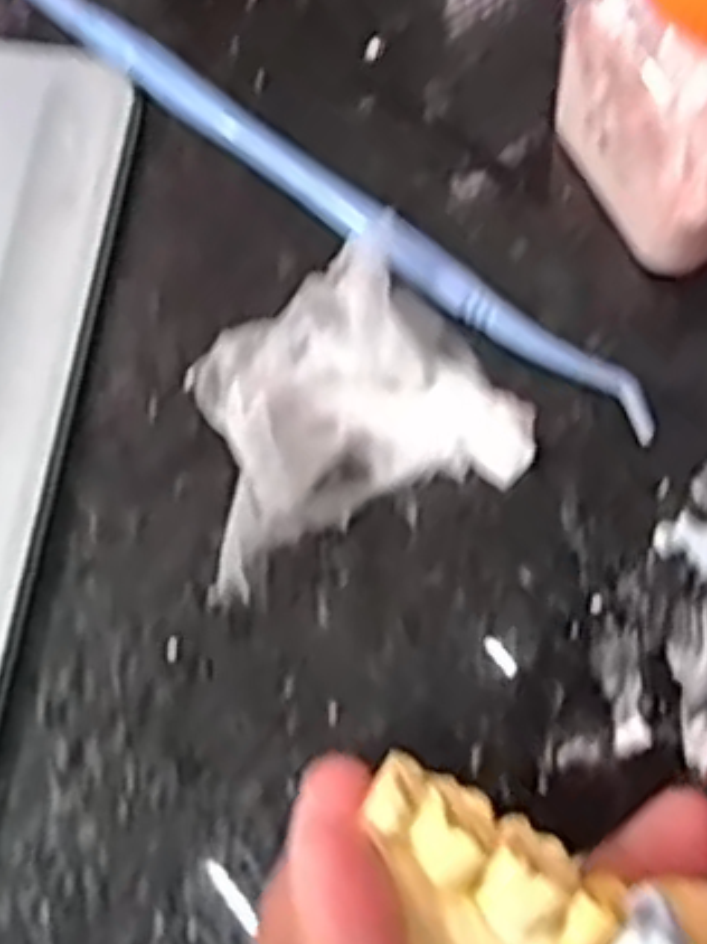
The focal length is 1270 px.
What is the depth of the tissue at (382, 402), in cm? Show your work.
Edge pixels: (210, 591), (538, 448)
Physical span ≈ 6.0 cm
Span in pixels = sqrt((538 - 210)^2 + (591 - 448)^2) = 358 px
Depth = focal length * physical span / span in pixels = 1270 * 6.0 / 358 = 21.3 cm
